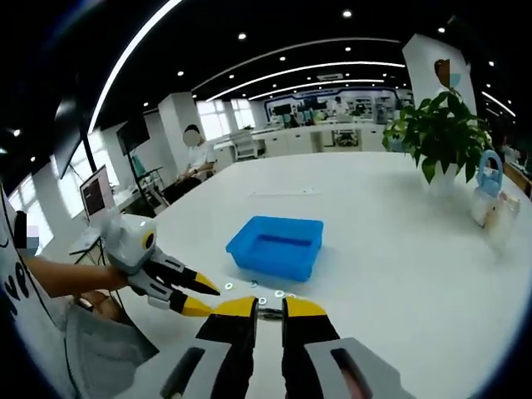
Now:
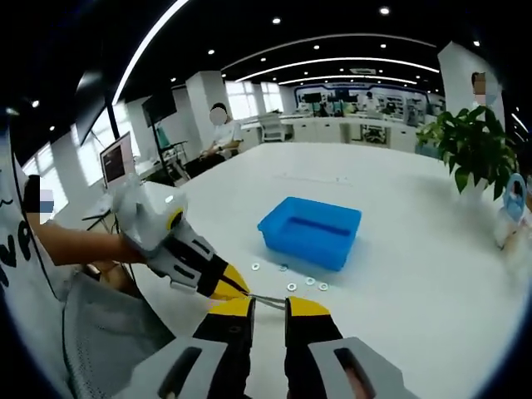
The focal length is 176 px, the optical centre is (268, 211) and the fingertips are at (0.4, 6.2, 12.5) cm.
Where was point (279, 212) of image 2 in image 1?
[246, 232]
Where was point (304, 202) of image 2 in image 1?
[269, 219]
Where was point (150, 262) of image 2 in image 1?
[130, 279]
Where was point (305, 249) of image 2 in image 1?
[270, 265]
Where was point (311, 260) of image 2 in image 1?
[278, 274]
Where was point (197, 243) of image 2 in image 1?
[169, 262]
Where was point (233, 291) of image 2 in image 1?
[202, 305]
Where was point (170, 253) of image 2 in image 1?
[147, 274]
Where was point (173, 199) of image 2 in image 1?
[145, 223]
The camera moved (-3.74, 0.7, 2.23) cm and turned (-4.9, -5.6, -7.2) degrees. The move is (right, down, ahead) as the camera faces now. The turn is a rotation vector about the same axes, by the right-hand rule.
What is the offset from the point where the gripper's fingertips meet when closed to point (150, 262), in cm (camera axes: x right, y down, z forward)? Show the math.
Same point in image 1: (130, 279)
Lens distortion: too large to triangulate
Depth by eye ≈ 16.2 cm
Right of the camera ≈ -13.5 cm
Down from the camera ≈ 5.8 cm
Offset = (right, down, depth) - fingertips = (-13.5, 5.8, 16.2) - (0.4, 6.2, 12.5) = (-13.9, -0.4, 3.7) cm
If I closed now, would that point be between the fingertips? no
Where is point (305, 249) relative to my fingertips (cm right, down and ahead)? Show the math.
Same point in image 1: (270, 265)
Lens distortion: small
Without the rotation = (270, 265) rotated by (4.9, 5.6, 7.2) degrees = (281, 250)
Shift in x = 281 - 305 = -24 px
Pixels from centre = 281 - 268 = 13 px
Depth = (focal length * move right - pixels from centre * move ahead) / shift = (176 * (-3.74) - 13 * 2.23) / (-24) = (-658.24 - 28.99) / (-24) = -687.23 / (-24) = 28.6 cm
Right of the camera ≈ 6.2 cm
Down from the camera ≈ 6.4 cm
Offset = (right, down, depth) - fingertips = (6.2, 6.4, 28.6) - (0.4, 6.2, 12.5) = (5.8, 0.2, 16.1) cm
If I closed now, would that point be between the fingertips? no
